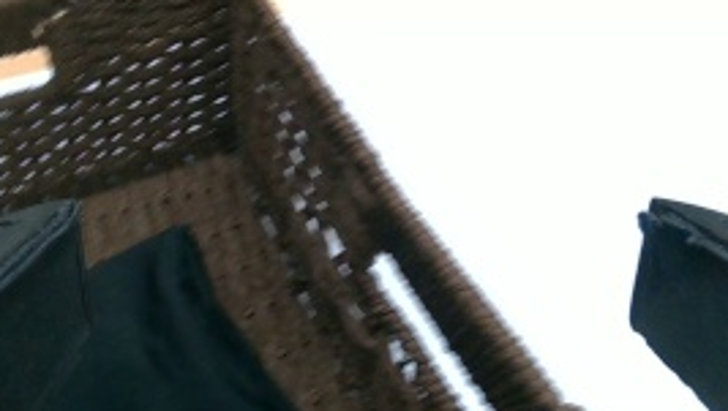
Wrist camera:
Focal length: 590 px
Question: Which one's nearer, the spot at pixel <606, 99> or the spot at pixel <88, 208>? Tell me briefly.
Answer: Closer: the spot at pixel <88, 208>

Question: From this vantage point, how far off is the spot at pixel <522, 219>? Tell me briefly.
Answer: About 34.3 cm from the camera.

Question: How far does the spot at pixel <44, 115> sit from the spot at pixel <230, 4>? Answer in a sentence.
Answer: It's about 10.4 cm.

Question: Tell me how far into the scene the spot at pixel <44, 115> sits, measured from the camera. Tell me briefly.
Answer: Maybe 26.8 cm.

Question: Is the distance from the camera to the spot at pixel <230, 4> greater than the distance to the spot at pixel <342, 251>? Yes or no?
Answer: Yes

Question: What depth does the camera see the spot at pixel <107, 221> at? Tell me briefly.
Answer: Looks like 29.4 cm.

